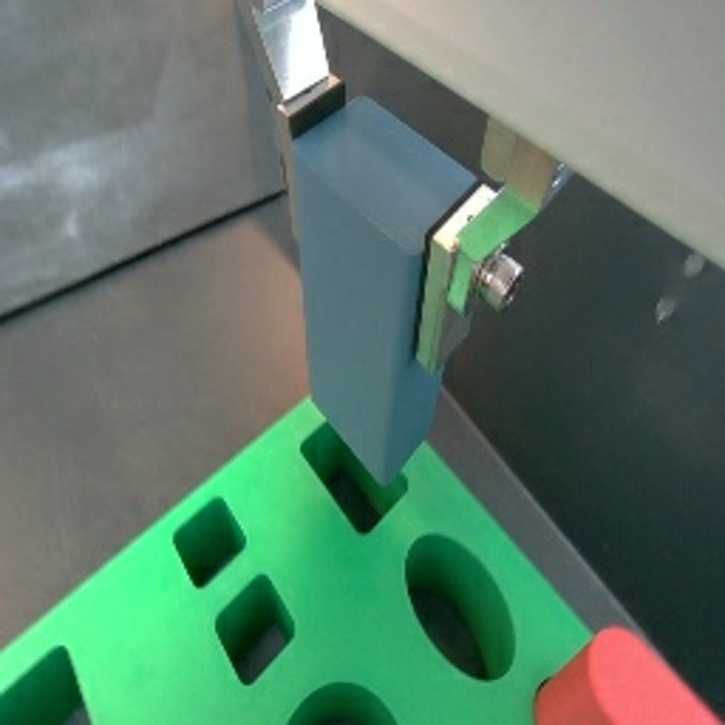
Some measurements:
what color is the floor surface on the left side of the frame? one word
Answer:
Gray
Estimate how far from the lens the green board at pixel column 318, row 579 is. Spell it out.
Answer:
twenty centimetres
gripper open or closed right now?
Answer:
Closed on a blue block
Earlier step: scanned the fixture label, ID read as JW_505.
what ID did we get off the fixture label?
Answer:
JW_505
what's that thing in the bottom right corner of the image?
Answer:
It's a red piece with a rounded end, partly cut off by the frame.
